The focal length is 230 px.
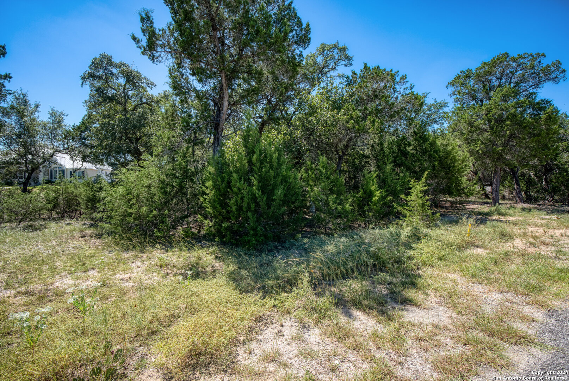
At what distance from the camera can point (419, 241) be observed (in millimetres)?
7180

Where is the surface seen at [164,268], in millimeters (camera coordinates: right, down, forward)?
(-2919, 1893, 5652)

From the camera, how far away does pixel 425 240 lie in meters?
6.82

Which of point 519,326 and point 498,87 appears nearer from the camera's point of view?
point 519,326

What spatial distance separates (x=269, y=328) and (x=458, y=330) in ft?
8.85

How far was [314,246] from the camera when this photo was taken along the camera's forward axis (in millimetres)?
6625

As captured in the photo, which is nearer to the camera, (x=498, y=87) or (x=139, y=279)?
(x=139, y=279)

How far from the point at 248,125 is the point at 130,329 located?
20.0ft

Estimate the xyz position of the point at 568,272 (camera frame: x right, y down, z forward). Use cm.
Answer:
(582, 169, 475)

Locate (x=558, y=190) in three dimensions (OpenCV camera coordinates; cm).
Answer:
(2009, 1, 1700)

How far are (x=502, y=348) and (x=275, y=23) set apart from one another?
12.3m

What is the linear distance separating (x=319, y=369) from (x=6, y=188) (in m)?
15.6

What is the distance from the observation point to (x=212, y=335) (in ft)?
10.4

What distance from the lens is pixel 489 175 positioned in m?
18.3

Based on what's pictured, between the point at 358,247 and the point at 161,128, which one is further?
the point at 161,128

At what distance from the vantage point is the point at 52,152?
1786cm

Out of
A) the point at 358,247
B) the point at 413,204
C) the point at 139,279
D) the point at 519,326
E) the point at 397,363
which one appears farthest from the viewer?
the point at 413,204

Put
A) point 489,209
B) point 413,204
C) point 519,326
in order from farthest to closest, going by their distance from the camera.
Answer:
point 489,209 → point 413,204 → point 519,326

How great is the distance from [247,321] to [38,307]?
3.44 meters

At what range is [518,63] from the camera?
13.6 metres

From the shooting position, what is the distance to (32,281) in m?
4.79

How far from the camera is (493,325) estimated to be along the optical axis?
3.28 meters

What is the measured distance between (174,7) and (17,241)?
9142mm
